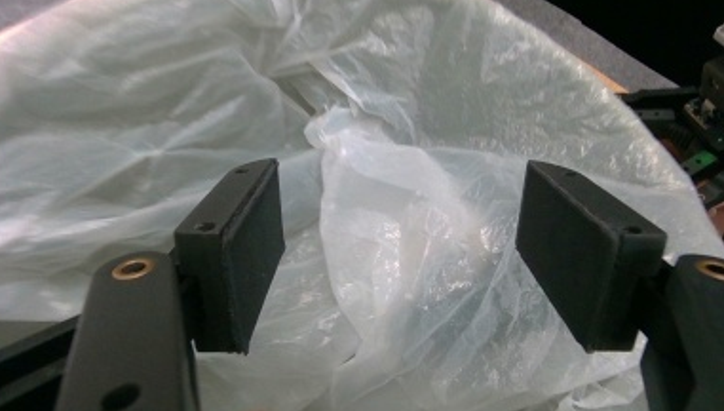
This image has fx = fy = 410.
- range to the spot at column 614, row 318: 3.0 inches.
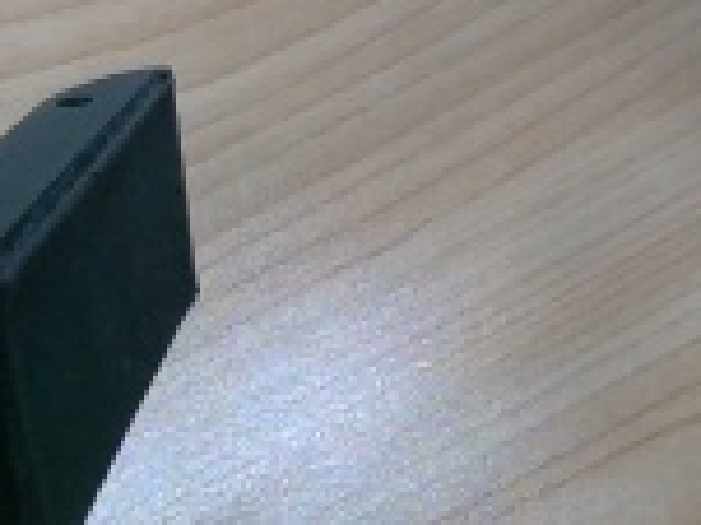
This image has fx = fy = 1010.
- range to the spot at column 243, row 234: 6.6 inches.
